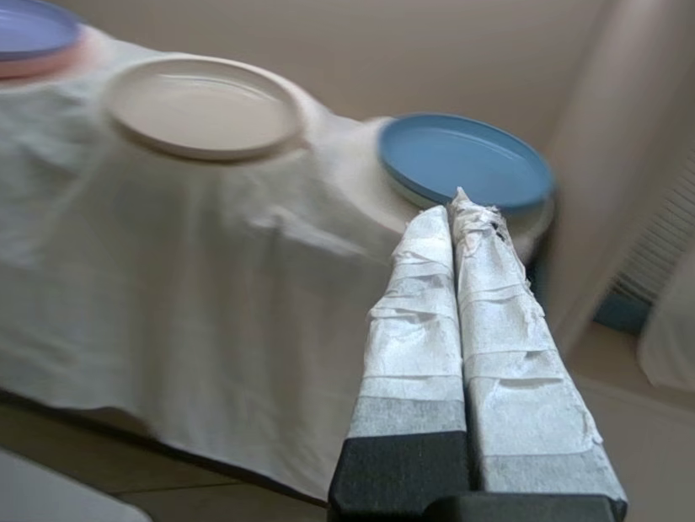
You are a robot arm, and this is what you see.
Depth to the spot at (560, 75), please.
684 millimeters
is the spot at (401, 89) further away than 1800 millimeters from cam
No
How far away from the viewer does the spot at (281, 339) sit?
564 millimeters
Of the two, the spot at (436, 59) and the spot at (212, 363), which one is farther back?
The spot at (436, 59)
depth from camera for the spot at (135, 321)
577 millimeters
